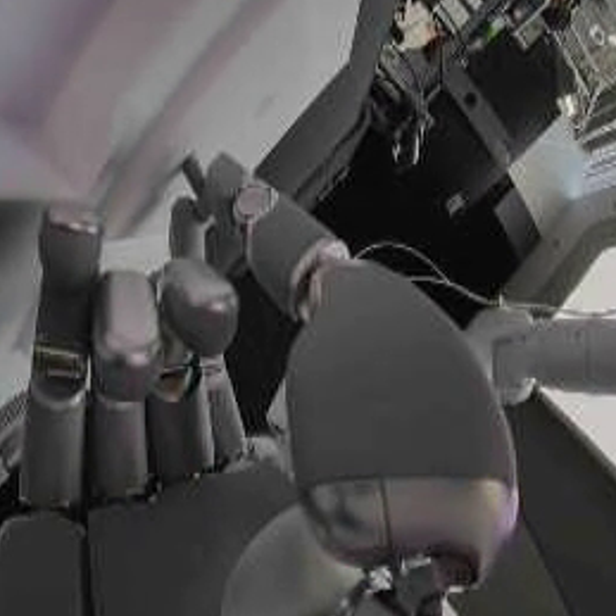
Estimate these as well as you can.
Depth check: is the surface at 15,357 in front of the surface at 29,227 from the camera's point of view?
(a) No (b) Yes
a

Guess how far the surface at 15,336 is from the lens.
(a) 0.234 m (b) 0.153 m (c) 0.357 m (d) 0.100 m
d

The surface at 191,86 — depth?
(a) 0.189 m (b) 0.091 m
b

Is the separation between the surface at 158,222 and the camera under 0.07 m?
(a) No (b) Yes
a

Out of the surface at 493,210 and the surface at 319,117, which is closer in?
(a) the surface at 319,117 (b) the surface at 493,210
a

